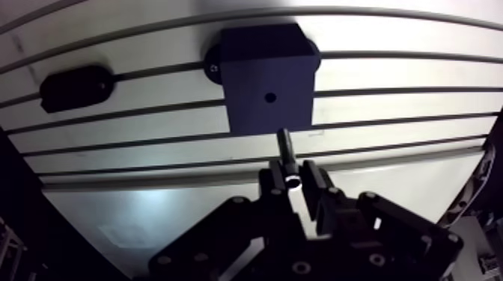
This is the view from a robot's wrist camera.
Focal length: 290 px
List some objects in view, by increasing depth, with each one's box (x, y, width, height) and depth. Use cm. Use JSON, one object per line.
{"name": "black plastic part", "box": [276, 129, 23, 47], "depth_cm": 17.9}
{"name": "dark blue box", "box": [220, 24, 100, 111], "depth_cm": 21.7}
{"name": "black plastic part", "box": [40, 65, 75, 48], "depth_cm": 27.8}

